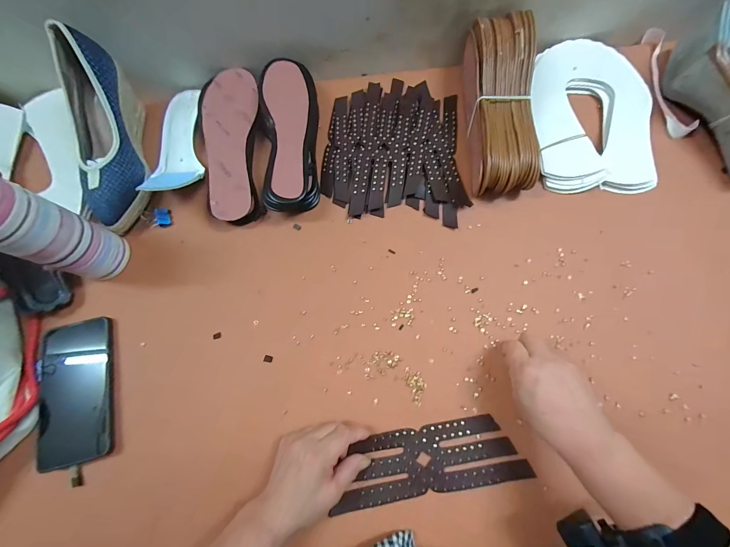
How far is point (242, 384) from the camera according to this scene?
0.379 m

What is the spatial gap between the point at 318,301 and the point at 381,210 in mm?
152

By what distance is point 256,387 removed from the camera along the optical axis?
0.378 meters

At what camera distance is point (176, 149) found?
17.54 inches

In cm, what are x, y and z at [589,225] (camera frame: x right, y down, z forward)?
(30.5, -6.6, 42.6)

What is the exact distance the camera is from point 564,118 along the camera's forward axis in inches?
17.74

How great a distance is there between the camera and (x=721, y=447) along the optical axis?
352mm

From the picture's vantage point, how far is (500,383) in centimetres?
37.3

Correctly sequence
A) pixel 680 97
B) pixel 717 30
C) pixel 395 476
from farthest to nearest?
pixel 680 97, pixel 717 30, pixel 395 476

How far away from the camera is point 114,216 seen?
39.2cm

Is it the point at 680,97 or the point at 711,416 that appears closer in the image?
the point at 711,416

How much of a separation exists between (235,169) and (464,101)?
0.355 metres

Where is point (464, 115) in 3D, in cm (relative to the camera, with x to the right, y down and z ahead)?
(15.0, -24.0, 47.6)

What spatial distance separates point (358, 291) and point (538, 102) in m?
0.387

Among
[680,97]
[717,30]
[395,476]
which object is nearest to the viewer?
[395,476]

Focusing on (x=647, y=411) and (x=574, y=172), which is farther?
(x=574, y=172)

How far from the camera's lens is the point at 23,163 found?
0.438 meters

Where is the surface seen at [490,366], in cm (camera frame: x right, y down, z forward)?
(15.2, 11.3, 37.8)

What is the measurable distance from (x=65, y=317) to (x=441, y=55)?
0.631m

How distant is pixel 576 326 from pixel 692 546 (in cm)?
21.7

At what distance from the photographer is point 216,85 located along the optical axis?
454 mm

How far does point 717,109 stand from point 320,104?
1.779ft

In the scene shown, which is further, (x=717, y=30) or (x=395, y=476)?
(x=717, y=30)
